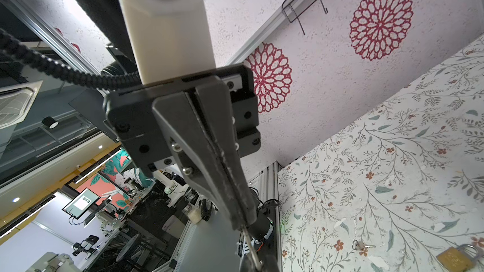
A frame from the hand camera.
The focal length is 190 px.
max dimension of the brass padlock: 4.6 cm.
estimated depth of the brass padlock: 24.0 cm.
